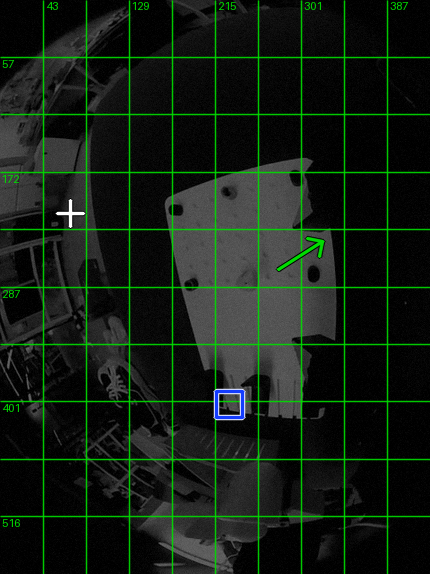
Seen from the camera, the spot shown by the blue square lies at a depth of 24.0 centimetres.
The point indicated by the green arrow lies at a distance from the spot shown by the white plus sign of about 274.1 centimetres.
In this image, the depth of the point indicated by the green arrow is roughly 14.0 centimetres.
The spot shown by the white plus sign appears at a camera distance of 171.7 centimetres.
